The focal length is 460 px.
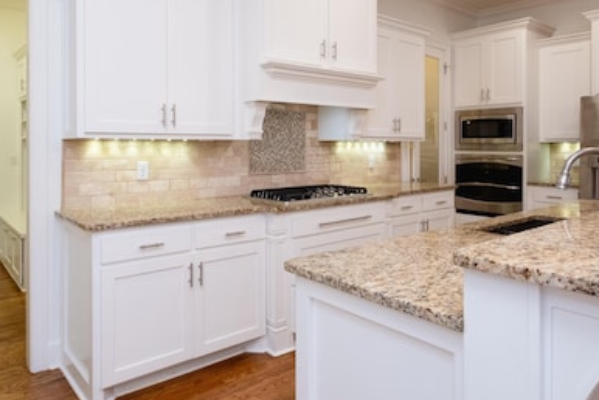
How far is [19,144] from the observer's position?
489 cm

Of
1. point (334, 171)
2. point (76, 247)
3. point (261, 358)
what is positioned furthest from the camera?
point (334, 171)

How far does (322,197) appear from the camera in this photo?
10.4 ft

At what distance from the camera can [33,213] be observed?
2426mm

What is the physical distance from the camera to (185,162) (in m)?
2.98

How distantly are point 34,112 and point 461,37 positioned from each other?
427 centimetres

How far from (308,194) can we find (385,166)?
148 cm

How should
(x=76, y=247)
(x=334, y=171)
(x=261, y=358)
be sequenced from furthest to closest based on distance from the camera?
(x=334, y=171) > (x=261, y=358) > (x=76, y=247)

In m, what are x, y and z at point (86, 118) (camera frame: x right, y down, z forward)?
(-1.12, -0.43, 2.27)

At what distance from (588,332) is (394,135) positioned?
337 cm

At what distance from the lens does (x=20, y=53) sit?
178 inches

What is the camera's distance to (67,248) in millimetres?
2464

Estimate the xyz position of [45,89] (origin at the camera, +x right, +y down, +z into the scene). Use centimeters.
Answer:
(-141, -62, 238)

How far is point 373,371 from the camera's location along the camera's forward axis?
121 centimetres

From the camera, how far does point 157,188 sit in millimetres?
2857

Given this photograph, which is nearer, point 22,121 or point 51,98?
point 51,98

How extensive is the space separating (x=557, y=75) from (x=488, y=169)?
1.12 meters

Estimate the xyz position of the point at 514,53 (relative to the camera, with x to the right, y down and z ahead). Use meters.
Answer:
(2.10, -1.46, 4.57)

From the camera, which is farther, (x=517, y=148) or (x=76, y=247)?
(x=517, y=148)

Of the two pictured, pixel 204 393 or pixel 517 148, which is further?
pixel 517 148

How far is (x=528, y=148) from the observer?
15.2 feet

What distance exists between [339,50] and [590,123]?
7.88 ft

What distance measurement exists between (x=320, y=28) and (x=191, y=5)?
2.92ft
